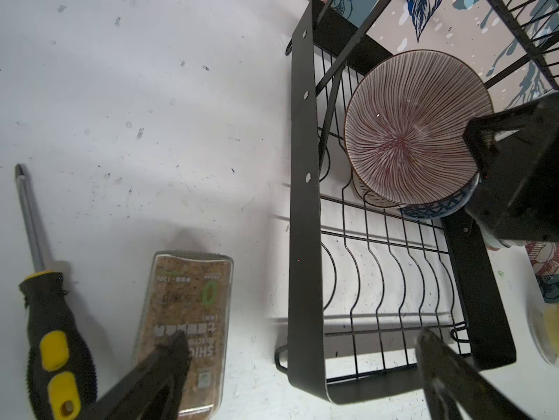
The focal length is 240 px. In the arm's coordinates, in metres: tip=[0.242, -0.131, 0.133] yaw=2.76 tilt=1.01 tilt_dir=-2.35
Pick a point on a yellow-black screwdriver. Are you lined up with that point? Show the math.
Yellow-black screwdriver: pixel (50, 316)
Where the gripper would land, going straight down: (219, 332)
Offset right in the image: about -0.101 m
Offset up in the image: about 0.010 m
Image right, in the arm's axes = (cos(yaw), sin(yaw)) = (cos(2.76), sin(2.76)) = (-0.928, 0.372)
Image up, in the arm's axes = (-sin(yaw), cos(yaw)) = (-0.372, -0.928)
Move = offset right * image right + offset up * image up = -0.101 * (-0.928, 0.372) + 0.010 * (-0.372, -0.928) = (0.090, -0.047) m
New position = tip + move = (0.242, -0.131) + (0.090, -0.047) = (0.332, -0.178) m
Distance to move = sqrt(0.090^2 + (-0.047)^2) = 0.102 m
Lined up (within 0.02 m)? 0.102 >= 0.02, so no
